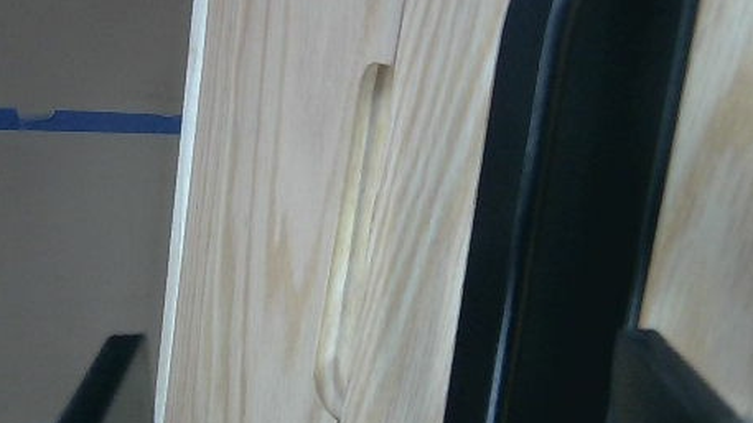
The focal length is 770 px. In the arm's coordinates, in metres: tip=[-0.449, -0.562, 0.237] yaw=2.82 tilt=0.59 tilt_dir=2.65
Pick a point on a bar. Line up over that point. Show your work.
Bar: at (524, 270)
Going straight down, the gripper lands at: (73, 128)
Offset right in the picture ≈ 0.022 m
Offset up in the picture ≈ 0.019 m, after correcting for the viewing angle (in raw pixels, the point is below the landing spot)
Picture right, in the arm's axes = (cos(yaw), sin(yaw)) = (cos(2.82), sin(2.82)) = (-0.949, 0.316)
Picture up, in the arm's axes = (-sin(yaw), cos(yaw)) = (-0.316, -0.949)
Move = offset right × picture right + offset up × picture up = 0.022 × (-0.949, 0.316) + 0.019 × (-0.316, -0.949) = (-0.027, -0.011) m
Goal = tip + move = (-0.449, -0.562) + (-0.027, -0.011) = (-0.476, -0.573) m
Length of the move = √((-0.027)² + (-0.011)²) = 0.029 m
Lined up before the move (within 0.02 m)? 0.029 ≥ 0.02, so no
